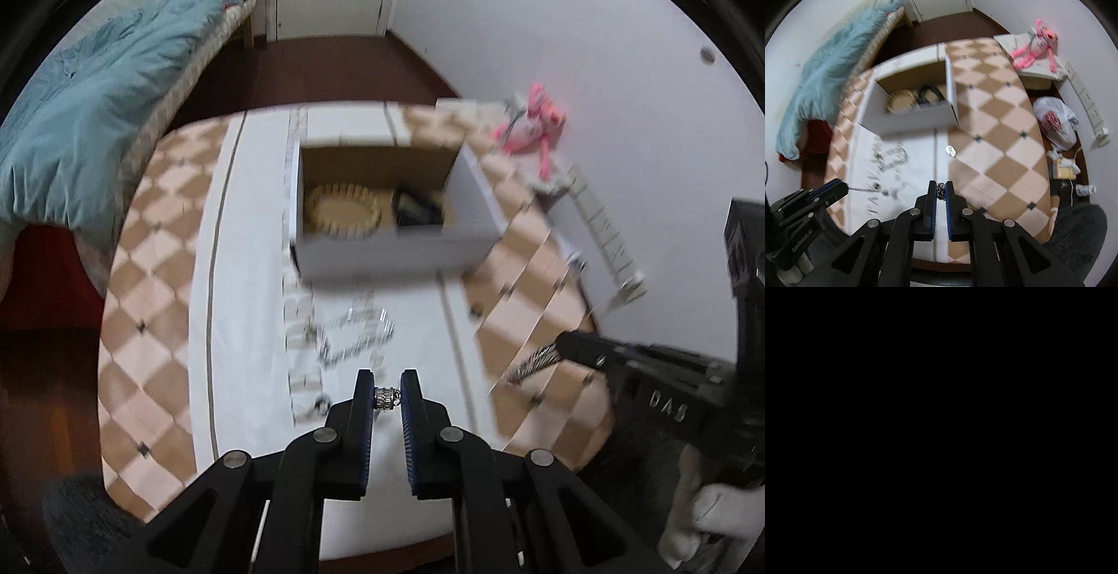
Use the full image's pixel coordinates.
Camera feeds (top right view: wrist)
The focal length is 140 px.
the table at (x=996, y=132) z distance from camera = 22 cm
the plastic bag at (x=1056, y=123) z distance from camera = 42 cm
the pink plush toy at (x=1036, y=53) z distance from camera = 48 cm
the small white tag at (x=951, y=150) z distance from camera = 24 cm
the spot at (x=940, y=95) z distance from camera = 26 cm
the spot at (x=924, y=64) z distance from camera = 23 cm
the spot at (x=996, y=96) camera range = 24 cm
distance from camera to the spot at (x=1010, y=153) = 21 cm
